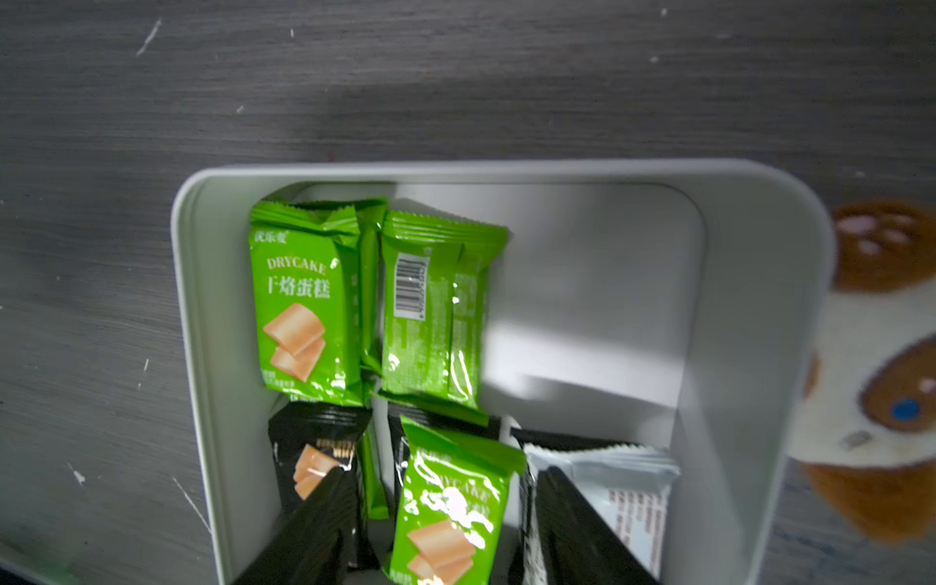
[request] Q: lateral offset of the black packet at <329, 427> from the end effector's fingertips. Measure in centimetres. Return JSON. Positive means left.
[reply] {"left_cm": 6}
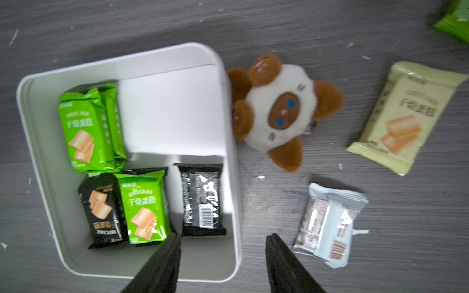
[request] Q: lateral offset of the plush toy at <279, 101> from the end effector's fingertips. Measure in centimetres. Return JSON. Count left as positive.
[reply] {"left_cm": -4}
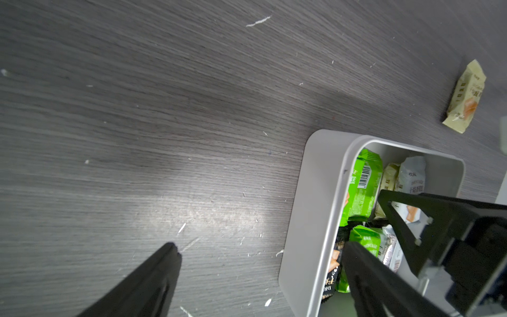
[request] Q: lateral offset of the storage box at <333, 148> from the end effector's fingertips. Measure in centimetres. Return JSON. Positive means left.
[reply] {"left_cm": -7}
